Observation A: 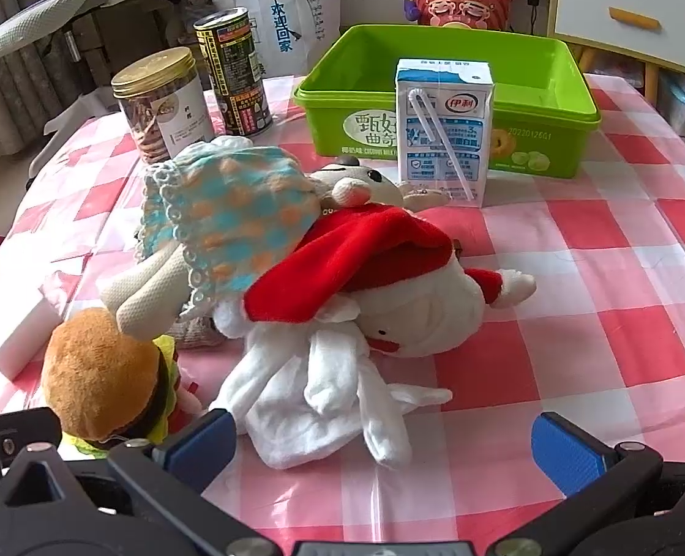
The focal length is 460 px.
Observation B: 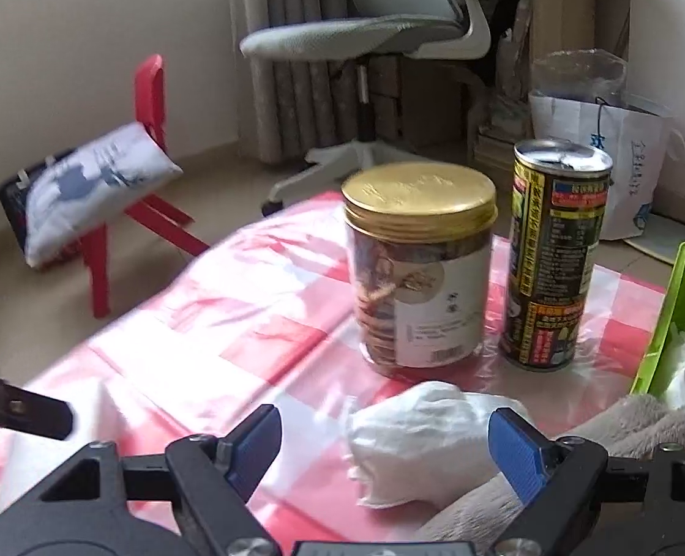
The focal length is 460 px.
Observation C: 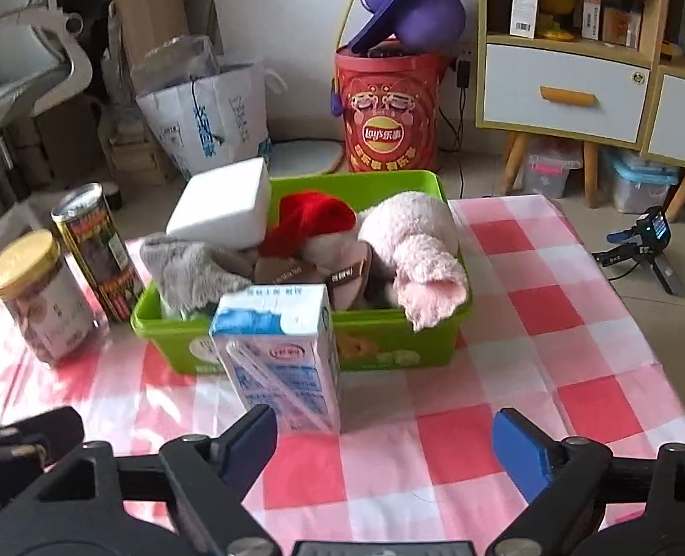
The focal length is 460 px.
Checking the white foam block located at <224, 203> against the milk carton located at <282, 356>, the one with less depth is the milk carton.
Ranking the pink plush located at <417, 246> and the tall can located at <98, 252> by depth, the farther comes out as the tall can.
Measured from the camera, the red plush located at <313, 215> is 329 millimetres away.
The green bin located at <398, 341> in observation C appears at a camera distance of 313 millimetres.
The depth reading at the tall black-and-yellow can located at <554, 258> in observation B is 214 millimetres.
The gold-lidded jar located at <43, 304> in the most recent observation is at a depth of 343 millimetres.
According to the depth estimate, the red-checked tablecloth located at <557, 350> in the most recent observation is 333 millimetres from the camera.
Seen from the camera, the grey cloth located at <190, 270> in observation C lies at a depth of 272 millimetres.
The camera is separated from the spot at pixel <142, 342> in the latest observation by 389 millimetres.
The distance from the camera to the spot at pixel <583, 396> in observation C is 295 millimetres.
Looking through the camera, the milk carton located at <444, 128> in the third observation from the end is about 288 millimetres away.
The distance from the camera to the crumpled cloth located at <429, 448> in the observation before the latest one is 170 millimetres.
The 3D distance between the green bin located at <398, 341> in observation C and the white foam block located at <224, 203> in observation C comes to 157 millimetres.
